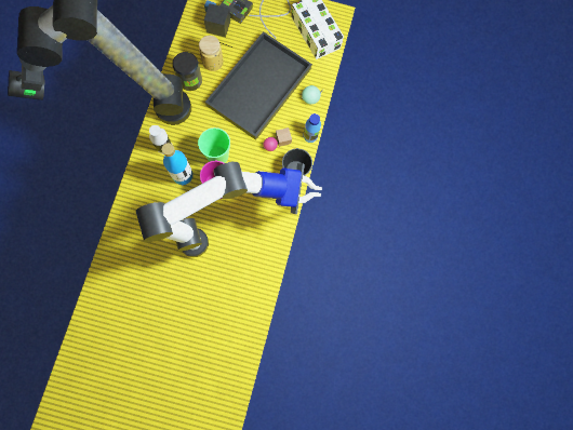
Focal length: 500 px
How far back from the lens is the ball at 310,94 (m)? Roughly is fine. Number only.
1.5
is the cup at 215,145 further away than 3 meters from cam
No
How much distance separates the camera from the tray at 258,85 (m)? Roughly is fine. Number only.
1.5
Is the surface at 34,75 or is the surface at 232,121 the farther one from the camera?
surface at 232,121
